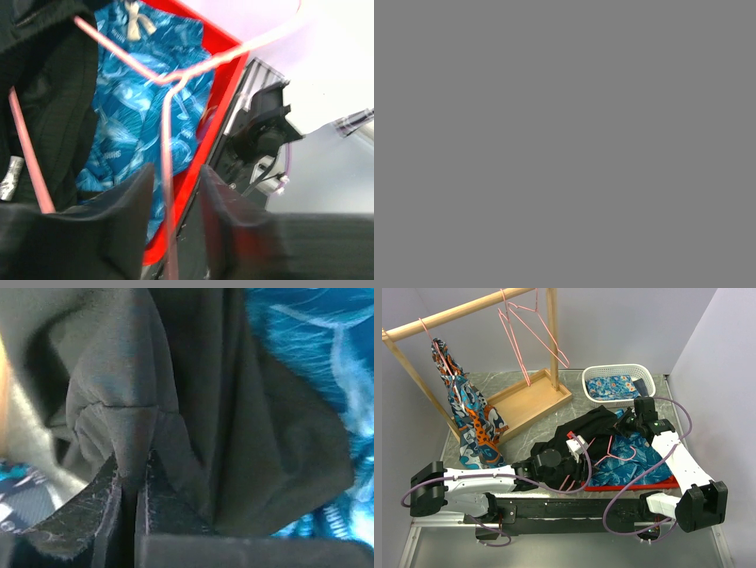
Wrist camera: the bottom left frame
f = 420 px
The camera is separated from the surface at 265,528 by 21.4 centimetres.
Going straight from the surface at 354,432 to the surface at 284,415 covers 3.6 centimetres.
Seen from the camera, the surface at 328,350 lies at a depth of 17.2 centimetres.
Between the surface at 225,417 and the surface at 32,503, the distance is 43.0 centimetres.
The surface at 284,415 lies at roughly 19.5 centimetres from the camera.
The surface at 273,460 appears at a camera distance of 19.2 centimetres.
